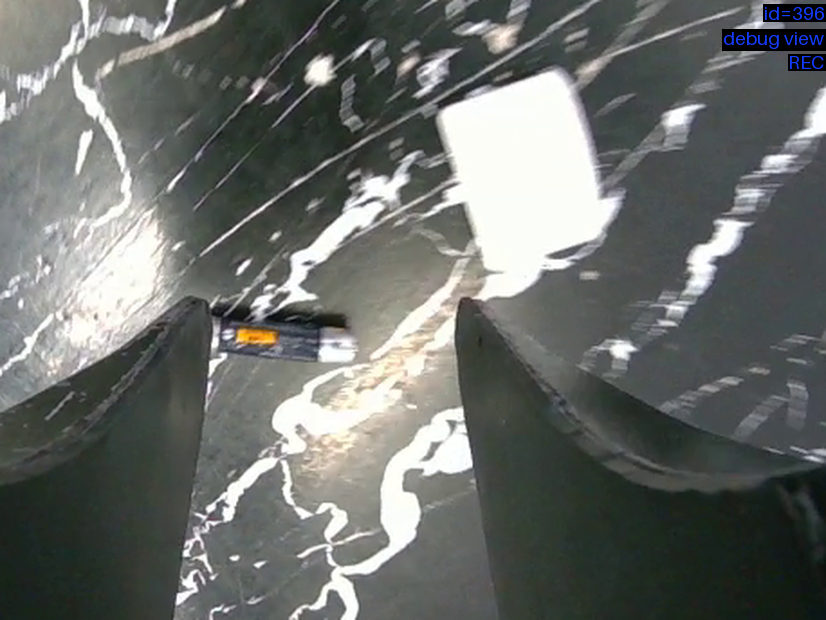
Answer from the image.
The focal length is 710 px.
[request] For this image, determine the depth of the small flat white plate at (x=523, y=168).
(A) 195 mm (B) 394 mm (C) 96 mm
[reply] (A) 195 mm
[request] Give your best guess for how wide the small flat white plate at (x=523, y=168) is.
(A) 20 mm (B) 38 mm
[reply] (B) 38 mm
